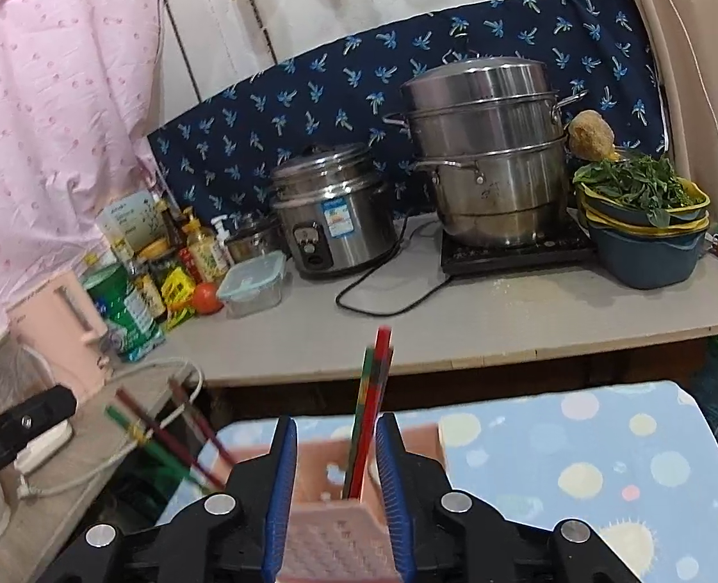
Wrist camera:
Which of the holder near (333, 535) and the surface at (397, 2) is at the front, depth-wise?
holder near (333, 535)
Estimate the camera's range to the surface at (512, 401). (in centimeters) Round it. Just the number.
45
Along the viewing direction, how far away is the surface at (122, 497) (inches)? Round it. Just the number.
22
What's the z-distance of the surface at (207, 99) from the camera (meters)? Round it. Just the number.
0.99
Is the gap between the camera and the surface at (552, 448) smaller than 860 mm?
Yes
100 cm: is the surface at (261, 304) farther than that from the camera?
No
